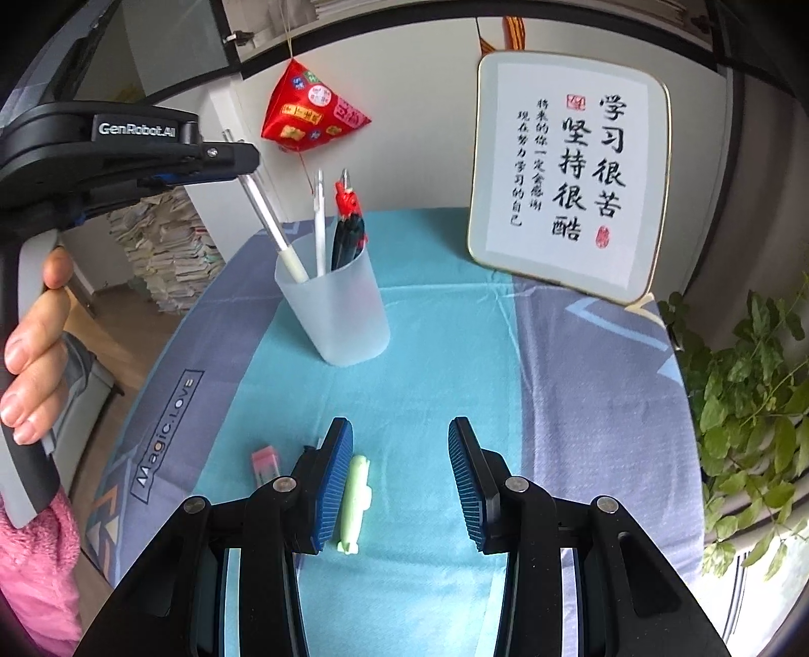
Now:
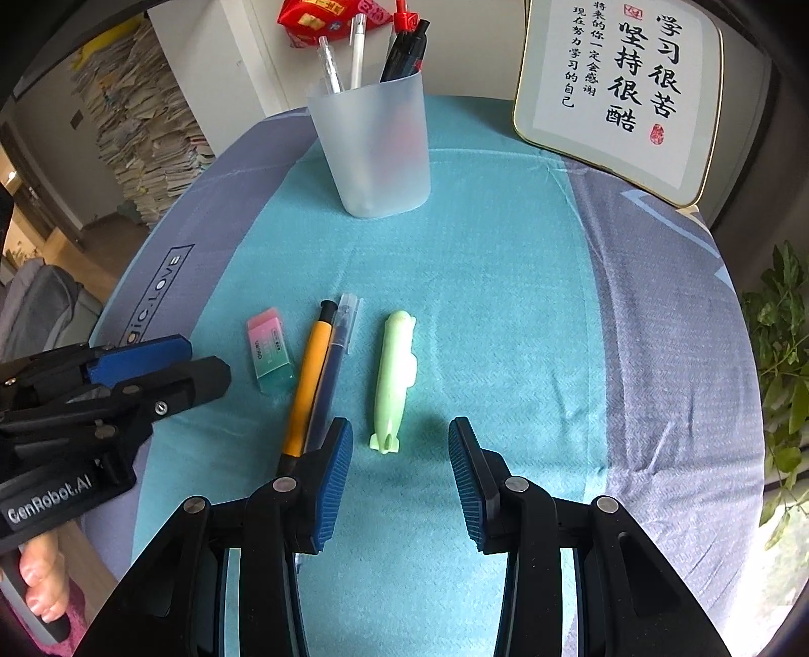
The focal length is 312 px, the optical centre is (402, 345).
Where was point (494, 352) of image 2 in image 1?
[427, 484]
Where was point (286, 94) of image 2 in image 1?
[278, 195]
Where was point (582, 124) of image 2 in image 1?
[530, 241]
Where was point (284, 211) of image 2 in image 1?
[274, 351]
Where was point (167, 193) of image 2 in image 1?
[175, 277]
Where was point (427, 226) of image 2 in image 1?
[384, 374]
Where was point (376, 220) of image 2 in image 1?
[346, 367]
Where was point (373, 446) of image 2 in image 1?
[339, 549]
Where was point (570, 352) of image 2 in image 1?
hidden
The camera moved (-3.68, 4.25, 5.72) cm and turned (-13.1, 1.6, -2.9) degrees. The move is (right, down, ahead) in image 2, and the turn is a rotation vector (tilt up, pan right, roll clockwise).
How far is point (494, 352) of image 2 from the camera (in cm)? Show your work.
Match in image 1: (427, 484)
Lens distortion: too large to triangulate
Depth ~ 14.6 cm
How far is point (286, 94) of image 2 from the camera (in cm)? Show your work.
Match in image 1: (278, 195)
Lens distortion: too large to triangulate
Depth ~ 50.6 cm
